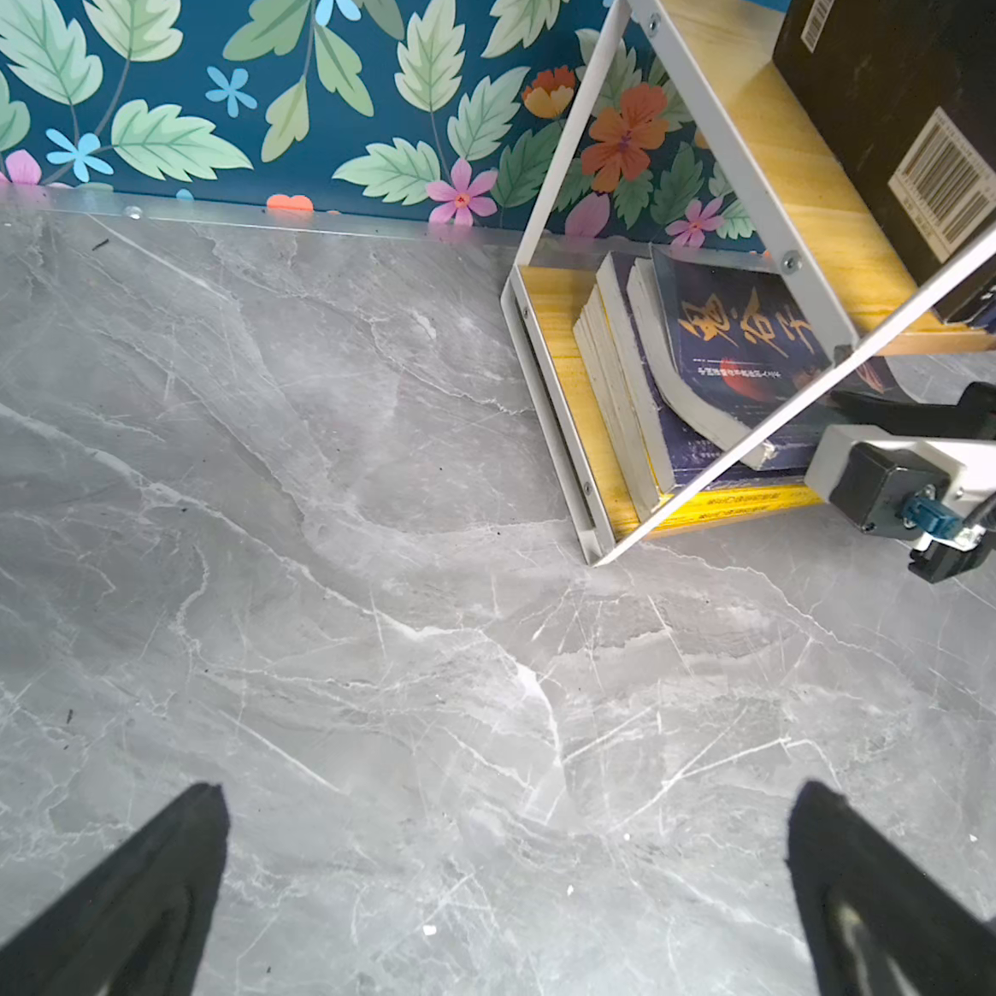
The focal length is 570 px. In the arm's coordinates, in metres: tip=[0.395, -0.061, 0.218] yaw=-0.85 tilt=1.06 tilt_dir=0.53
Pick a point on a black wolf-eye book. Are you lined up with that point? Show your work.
Black wolf-eye book: pixel (957, 74)
Going straight down, the gripper lands at: (360, 862)
Gap right in the image ≈ 0.132 m
Gap up in the image ≈ 0.193 m
Image right, in the arm's axes = (cos(yaw), sin(yaw)) = (cos(-0.85), sin(-0.85)) = (0.660, -0.751)
Image up, in the arm's axes = (-sin(yaw), cos(yaw)) = (0.751, 0.660)
Move = gap right · image right + gap up · image up = 0.132 · (0.660, -0.751) + 0.193 · (0.751, 0.660) = (0.232, 0.028) m
Goal = tip + move = (0.395, -0.061) + (0.232, 0.028) = (0.627, -0.033) m
Length of the move = √(0.232² + 0.028²) = 0.234 m
Lined up (within 0.02 m)? 0.234 ≥ 0.02, so no
